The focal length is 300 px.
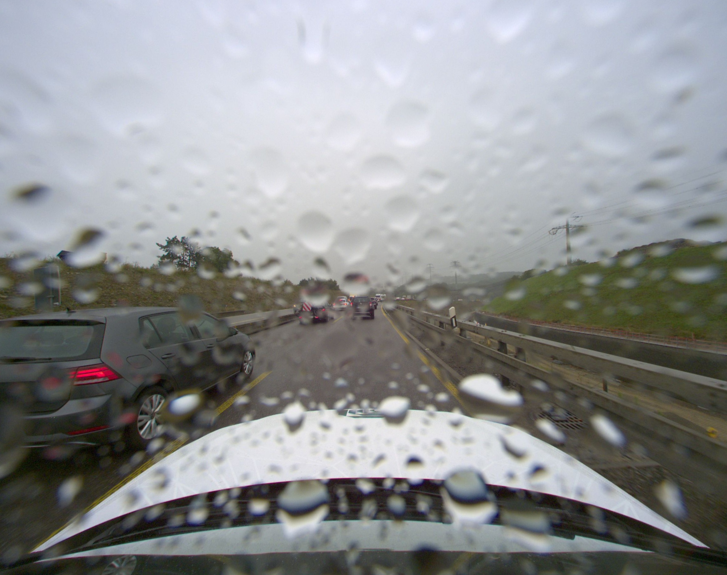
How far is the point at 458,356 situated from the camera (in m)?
6.64

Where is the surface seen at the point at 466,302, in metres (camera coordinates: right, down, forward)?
(2.28, 0.34, 6.66)

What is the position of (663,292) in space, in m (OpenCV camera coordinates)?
(57.38, 1.04, 58.30)

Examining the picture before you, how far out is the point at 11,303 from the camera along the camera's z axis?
1762 centimetres

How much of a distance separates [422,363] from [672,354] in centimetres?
5557

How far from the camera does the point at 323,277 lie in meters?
17.3

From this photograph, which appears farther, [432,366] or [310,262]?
[310,262]

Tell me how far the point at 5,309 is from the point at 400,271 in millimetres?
28654

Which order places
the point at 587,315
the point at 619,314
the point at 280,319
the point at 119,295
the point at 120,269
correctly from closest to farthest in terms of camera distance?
the point at 280,319
the point at 119,295
the point at 120,269
the point at 619,314
the point at 587,315

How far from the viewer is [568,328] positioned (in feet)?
223

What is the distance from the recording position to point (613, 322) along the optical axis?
6044 centimetres

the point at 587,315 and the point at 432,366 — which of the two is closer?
the point at 432,366

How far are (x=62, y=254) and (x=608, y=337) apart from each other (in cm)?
7974

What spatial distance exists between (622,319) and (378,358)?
7196cm

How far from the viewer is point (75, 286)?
23536 millimetres

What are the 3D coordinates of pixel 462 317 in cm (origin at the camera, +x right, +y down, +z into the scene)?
(219, 67, 667)

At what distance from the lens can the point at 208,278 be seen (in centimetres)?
4916

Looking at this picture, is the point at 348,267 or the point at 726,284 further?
the point at 726,284

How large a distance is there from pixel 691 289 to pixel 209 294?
79.5 metres

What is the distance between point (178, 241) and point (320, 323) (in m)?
69.7

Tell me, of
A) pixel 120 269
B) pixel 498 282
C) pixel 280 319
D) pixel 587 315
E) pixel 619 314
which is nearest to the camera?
pixel 498 282

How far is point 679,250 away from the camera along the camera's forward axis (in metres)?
73.8

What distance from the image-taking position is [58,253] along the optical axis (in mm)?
28907
